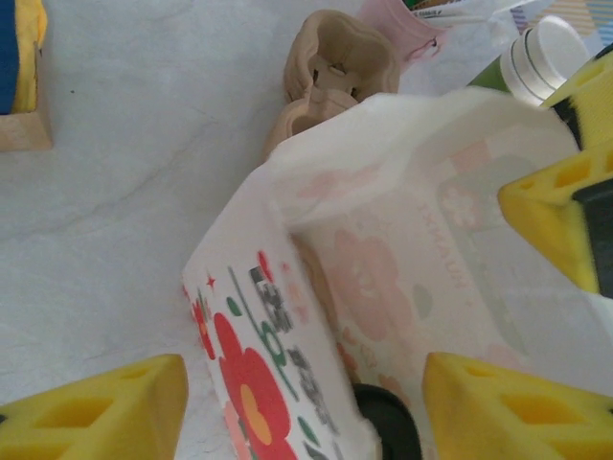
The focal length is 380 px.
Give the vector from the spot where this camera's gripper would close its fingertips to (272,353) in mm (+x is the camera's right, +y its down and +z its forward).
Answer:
(-12, 14, 58)

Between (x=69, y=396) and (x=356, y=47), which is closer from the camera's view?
(x=69, y=396)

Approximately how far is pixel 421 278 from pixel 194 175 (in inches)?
9.04

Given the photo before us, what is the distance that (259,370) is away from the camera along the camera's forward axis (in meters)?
0.176

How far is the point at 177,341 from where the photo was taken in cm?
31.3

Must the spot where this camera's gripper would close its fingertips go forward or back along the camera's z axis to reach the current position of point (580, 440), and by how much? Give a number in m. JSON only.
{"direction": "back", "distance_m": 0.036}

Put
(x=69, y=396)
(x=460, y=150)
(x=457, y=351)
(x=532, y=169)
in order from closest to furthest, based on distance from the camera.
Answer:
1. (x=69, y=396)
2. (x=532, y=169)
3. (x=460, y=150)
4. (x=457, y=351)

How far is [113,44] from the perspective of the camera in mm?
352

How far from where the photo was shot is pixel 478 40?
1.965 ft

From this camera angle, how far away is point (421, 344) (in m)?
0.242

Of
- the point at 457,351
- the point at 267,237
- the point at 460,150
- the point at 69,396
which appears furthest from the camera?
the point at 457,351

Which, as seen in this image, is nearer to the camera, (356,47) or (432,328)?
(432,328)

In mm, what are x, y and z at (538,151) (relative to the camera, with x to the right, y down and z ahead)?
(88, -29, 138)

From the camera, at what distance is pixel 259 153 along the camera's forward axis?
38.7 centimetres

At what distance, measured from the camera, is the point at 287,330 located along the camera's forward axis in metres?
0.125

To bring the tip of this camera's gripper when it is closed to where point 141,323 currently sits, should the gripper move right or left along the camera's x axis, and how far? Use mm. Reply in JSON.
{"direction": "left", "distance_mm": 131}

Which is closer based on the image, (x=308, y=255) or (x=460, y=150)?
(x=460, y=150)

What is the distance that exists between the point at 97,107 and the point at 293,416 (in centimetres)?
31.4

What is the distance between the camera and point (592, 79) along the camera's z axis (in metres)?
0.136

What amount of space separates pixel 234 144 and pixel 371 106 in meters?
0.298

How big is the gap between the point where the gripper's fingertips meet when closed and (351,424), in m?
0.022

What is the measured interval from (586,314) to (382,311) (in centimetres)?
13.5

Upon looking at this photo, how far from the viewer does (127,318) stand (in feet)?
0.990

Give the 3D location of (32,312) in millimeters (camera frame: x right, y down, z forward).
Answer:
(-200, 61, 277)

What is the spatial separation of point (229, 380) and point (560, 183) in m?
0.210

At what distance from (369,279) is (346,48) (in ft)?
0.802

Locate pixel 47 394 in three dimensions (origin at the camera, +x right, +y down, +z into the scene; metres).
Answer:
(-0.048, 0.031, 0.070)
